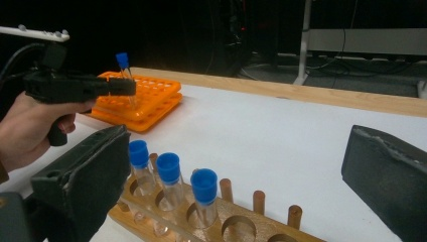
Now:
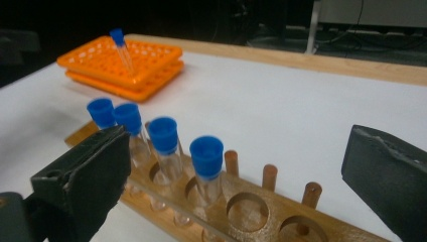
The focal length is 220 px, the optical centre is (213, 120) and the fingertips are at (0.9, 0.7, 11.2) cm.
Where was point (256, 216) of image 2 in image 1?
[249, 238]
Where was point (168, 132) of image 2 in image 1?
[172, 166]
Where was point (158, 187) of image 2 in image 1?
[163, 212]
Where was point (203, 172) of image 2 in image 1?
[202, 199]
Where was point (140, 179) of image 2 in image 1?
[146, 206]
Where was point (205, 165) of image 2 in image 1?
[202, 193]
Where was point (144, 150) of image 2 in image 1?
[150, 180]
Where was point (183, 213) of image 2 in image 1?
[184, 235]
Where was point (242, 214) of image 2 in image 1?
[237, 236]
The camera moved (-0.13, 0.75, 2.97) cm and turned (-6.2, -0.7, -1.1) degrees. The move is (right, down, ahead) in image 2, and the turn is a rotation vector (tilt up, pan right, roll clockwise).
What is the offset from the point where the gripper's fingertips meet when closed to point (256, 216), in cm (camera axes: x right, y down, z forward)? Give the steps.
Match in image 1: (249, 238)
Lens distortion: small
Without the rotation = (249, 238) rotated by (6.2, 0.7, 1.1) degrees = (248, 210)
Shift in x = 248 - 256 = -8 px, too small to triangulate
Depth: about 12.9 cm
Right of the camera = (x - centre x) * depth / focal length = (256 - 213) * 12.9 / 220 = 2.5 cm
Down from the camera = (y - centre y) * depth / focal length = (216 - 120) * 12.9 / 220 = 5.6 cm
Offset = (right, down, depth) - fingertips = (2.5, 5.6, 12.9) - (0.9, 0.7, 11.2) = (1.6, 4.9, 1.7) cm
Would closing now pinch that exact spot? no
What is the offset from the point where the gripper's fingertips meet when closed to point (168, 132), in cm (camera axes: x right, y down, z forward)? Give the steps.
Match in image 1: (172, 166)
Lens distortion: small
Without the rotation = (172, 166) rotated by (6.2, 0.7, 1.1) degrees = (175, 141)
Shift in y = 141 - 132 = 9 px, too small to triangulate
Depth: about 12.6 cm
Right of the camera = (x - centre x) * depth / focal length = (168 - 213) * 12.6 / 220 = -2.6 cm
Down from the camera = (y - centre y) * depth / focal length = (132 - 120) * 12.6 / 220 = 0.7 cm
Offset = (right, down, depth) - fingertips = (-2.6, 0.7, 12.6) - (0.9, 0.7, 11.2) = (-3.5, 0.0, 1.4) cm
Would closing now pinch that exact spot? maybe
